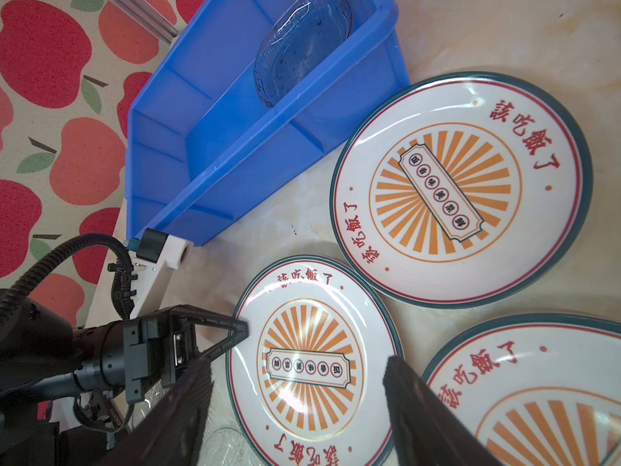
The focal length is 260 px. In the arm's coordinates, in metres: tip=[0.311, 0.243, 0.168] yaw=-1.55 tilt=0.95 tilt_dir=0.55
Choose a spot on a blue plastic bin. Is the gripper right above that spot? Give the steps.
Blue plastic bin: pixel (237, 160)
Where the gripper would land: (400, 337)
Gap right in the picture: about -0.107 m
Gap up in the picture: about 0.145 m
Picture right, in the arm's axes = (cos(yaw), sin(yaw)) = (cos(-1.55), sin(-1.55)) = (0.021, -1.000)
Picture up, in the arm's axes = (-sin(yaw), cos(yaw)) = (1.000, 0.021)
Move = gap right * picture right + gap up * picture up = -0.107 * (0.021, -1.000) + 0.145 * (1.000, 0.021) = (0.143, 0.110) m
New position = tip + move = (0.311, 0.243) + (0.143, 0.110) = (0.454, 0.353) m
Length of the move = sqrt(0.143^2 + 0.110^2) = 0.180 m
Lined up (within 0.02 m)? 0.180 >= 0.02, so no
